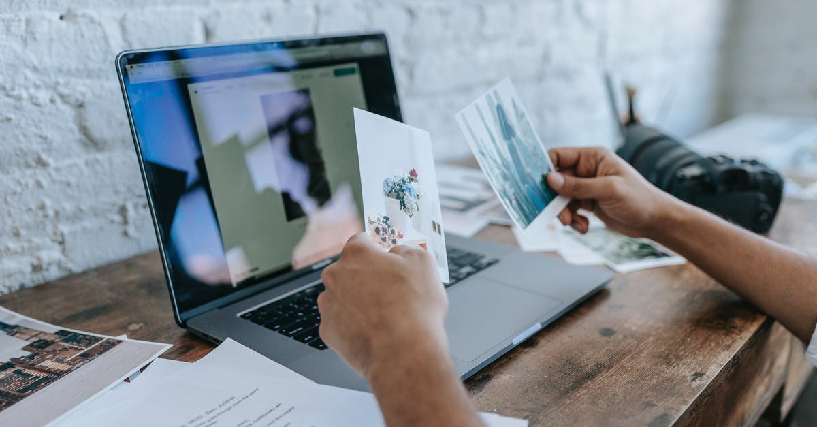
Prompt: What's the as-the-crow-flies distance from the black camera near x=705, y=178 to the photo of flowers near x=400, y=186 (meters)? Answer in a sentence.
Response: I'd say 0.393 m.

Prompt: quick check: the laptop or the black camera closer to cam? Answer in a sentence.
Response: That would be the laptop.

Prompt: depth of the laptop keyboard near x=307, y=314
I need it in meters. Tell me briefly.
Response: Around 0.606 m.

